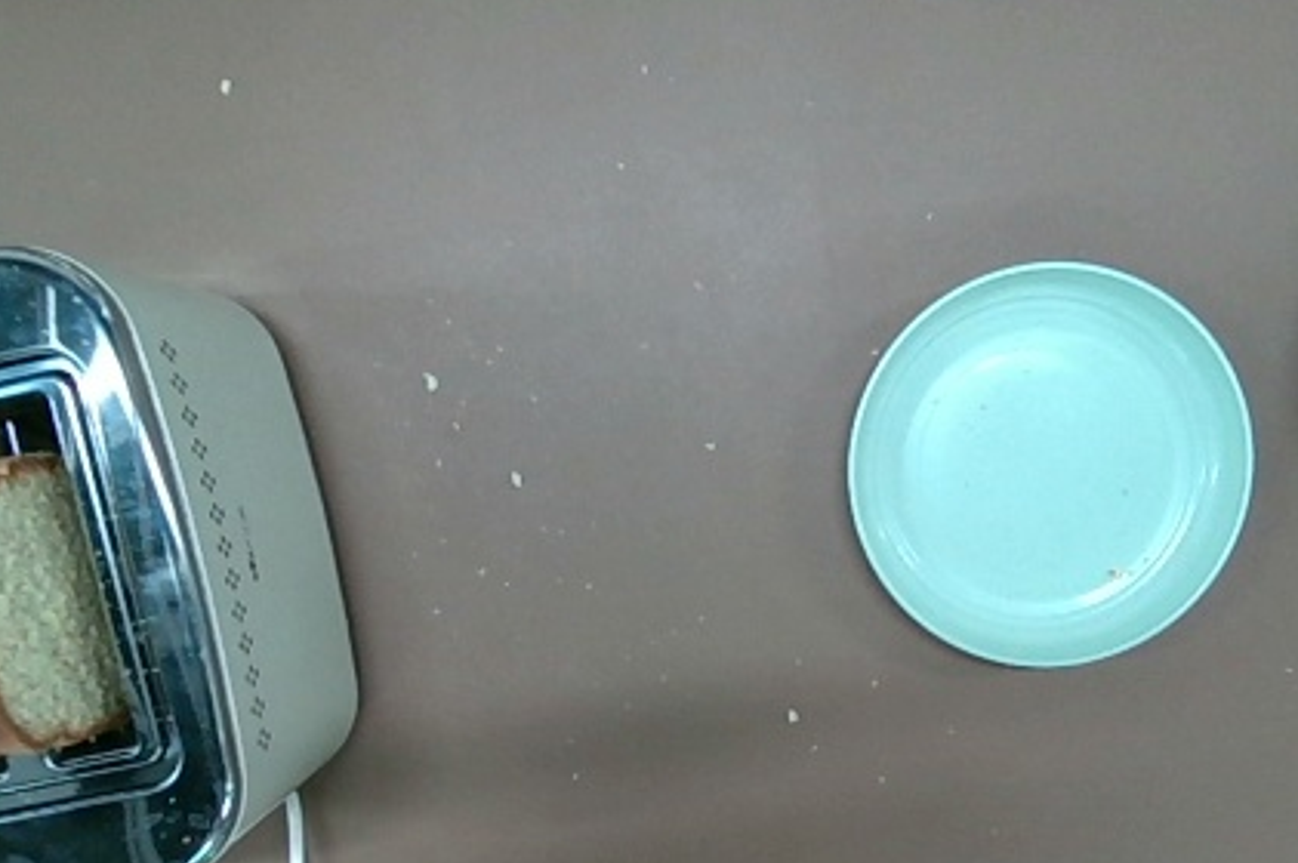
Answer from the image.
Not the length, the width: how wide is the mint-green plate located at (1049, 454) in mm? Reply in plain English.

I'd put it at 200 mm.

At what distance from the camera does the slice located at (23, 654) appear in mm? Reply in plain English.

About 419 mm from the camera.

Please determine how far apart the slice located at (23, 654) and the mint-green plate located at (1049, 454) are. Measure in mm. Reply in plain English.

Close to 465 mm.

